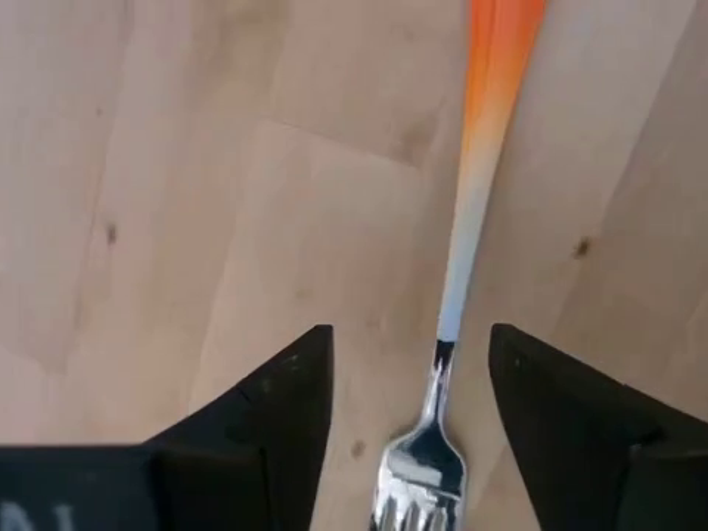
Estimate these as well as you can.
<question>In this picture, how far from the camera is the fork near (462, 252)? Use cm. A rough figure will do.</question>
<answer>13 centimeters.</answer>
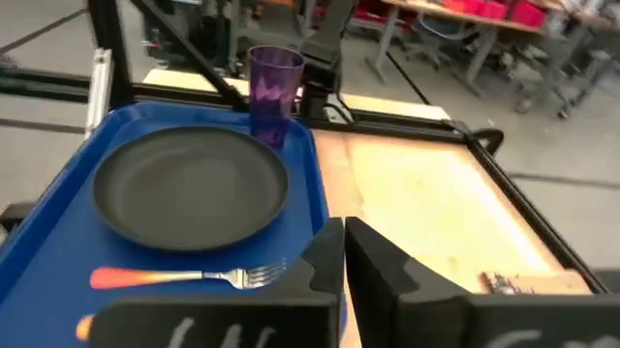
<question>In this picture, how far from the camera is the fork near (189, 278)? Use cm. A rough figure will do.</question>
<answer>34 centimeters.</answer>
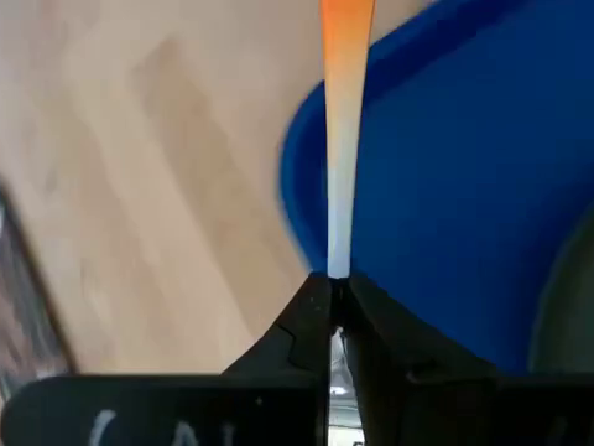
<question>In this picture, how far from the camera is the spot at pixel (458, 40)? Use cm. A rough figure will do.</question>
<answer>22 centimeters.</answer>
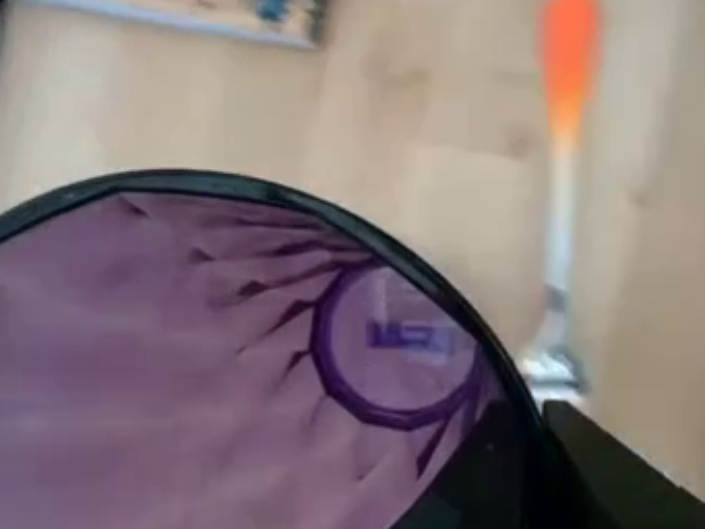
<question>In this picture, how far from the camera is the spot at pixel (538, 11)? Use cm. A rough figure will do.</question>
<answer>27 centimeters.</answer>
